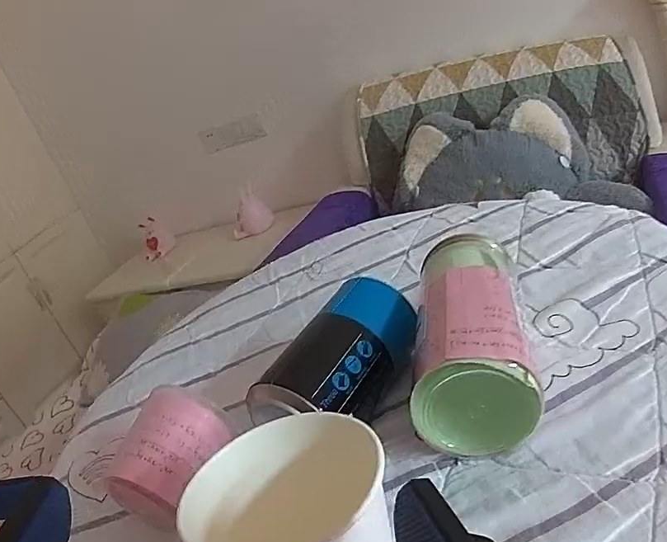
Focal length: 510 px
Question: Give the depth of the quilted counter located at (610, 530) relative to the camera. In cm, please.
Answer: Roughly 17 centimeters.

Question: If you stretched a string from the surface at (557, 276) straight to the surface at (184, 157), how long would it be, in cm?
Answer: Roughly 154 centimeters.

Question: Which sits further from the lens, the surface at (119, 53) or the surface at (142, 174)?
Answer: The surface at (142, 174).

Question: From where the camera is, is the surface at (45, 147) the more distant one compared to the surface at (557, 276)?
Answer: Yes.

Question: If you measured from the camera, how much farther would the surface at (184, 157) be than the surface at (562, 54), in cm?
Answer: Roughly 72 centimeters.

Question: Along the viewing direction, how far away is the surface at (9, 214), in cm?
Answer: Roughly 176 centimeters.

